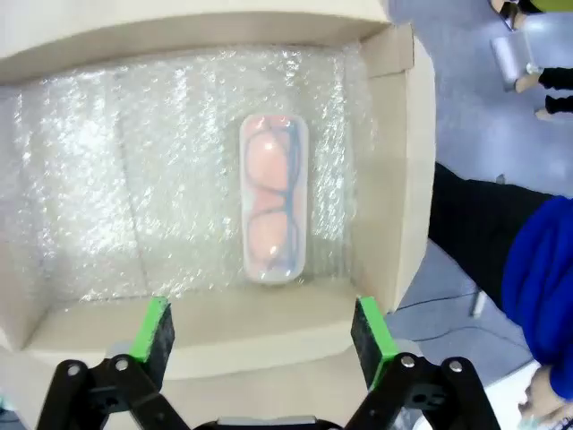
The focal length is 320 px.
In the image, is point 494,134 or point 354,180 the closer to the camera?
point 354,180

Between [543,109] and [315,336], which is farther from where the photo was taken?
[543,109]

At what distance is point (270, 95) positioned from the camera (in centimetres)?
27.7

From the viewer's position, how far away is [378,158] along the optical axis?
0.867 feet

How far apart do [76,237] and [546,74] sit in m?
1.996

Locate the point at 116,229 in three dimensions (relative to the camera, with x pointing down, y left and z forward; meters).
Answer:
(0.009, 0.163, 0.281)

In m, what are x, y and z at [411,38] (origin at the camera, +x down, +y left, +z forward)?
(-0.129, -0.088, 0.193)

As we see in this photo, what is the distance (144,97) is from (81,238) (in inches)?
5.89

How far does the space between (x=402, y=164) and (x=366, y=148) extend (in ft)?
0.162

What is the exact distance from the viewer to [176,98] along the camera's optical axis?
259 mm

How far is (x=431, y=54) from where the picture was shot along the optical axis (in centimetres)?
122.1

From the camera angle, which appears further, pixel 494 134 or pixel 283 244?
pixel 494 134

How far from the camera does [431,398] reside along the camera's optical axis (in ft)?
0.286

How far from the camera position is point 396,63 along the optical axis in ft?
0.710

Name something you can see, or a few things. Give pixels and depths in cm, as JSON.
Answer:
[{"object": "pink case", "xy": [275, 212], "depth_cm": 29.1}]

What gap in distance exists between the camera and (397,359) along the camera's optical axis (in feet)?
0.305

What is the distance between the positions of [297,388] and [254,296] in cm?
18.8

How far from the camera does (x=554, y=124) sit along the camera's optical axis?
5.018ft
